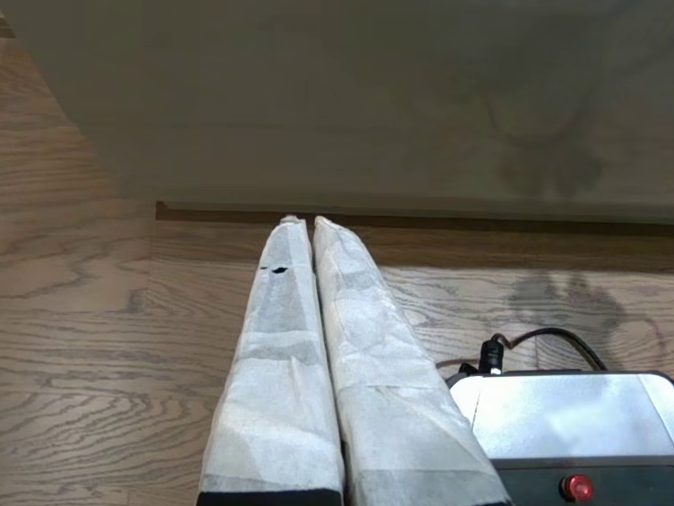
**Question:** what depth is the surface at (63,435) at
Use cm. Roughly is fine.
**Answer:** 85 cm

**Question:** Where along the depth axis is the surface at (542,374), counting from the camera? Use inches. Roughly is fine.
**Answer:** 28 in

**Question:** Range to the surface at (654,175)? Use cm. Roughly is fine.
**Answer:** 82 cm

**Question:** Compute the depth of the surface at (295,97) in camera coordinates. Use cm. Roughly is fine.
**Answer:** 63 cm

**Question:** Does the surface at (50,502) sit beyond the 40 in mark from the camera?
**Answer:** nope

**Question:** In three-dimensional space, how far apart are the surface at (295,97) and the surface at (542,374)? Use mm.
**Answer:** 422 mm

